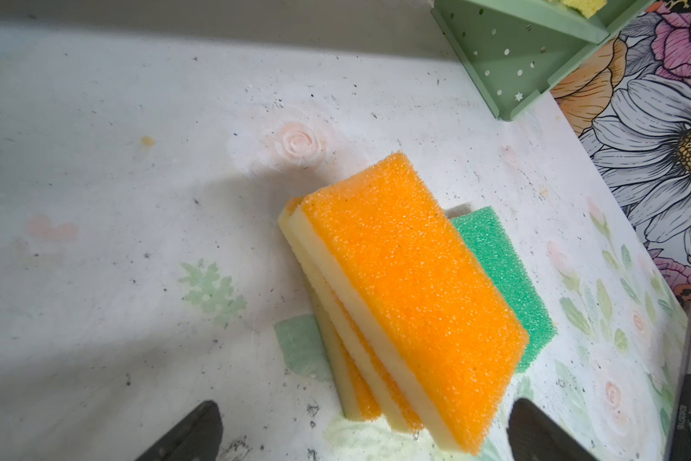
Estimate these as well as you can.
| the green sponge near (481, 231) depth estimate | 24.7 centimeters |
| left or right the green sponge near (481, 231) | right |
